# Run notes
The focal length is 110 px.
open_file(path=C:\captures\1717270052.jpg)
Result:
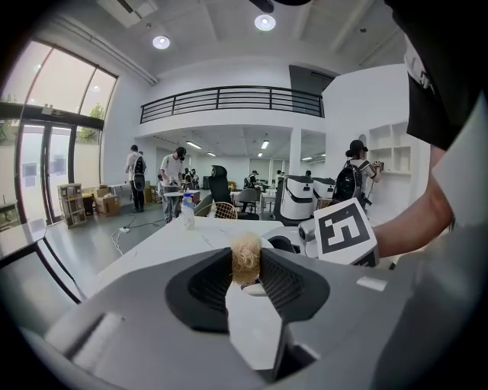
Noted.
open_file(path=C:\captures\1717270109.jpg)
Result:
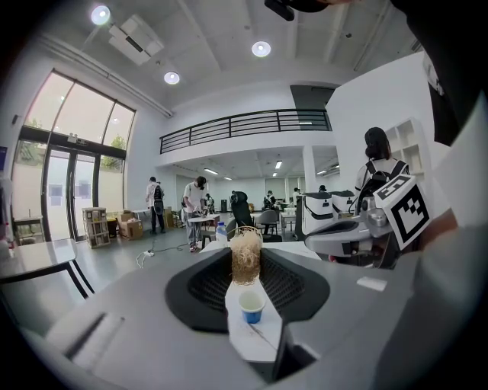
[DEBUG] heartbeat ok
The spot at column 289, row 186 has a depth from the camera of 5.16 meters.
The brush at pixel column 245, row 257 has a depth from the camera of 0.10 meters.
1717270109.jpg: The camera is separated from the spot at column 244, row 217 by 1.51 meters.
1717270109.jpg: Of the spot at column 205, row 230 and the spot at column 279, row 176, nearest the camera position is the spot at column 205, row 230.
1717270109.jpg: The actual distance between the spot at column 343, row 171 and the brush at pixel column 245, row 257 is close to 3.63 meters.
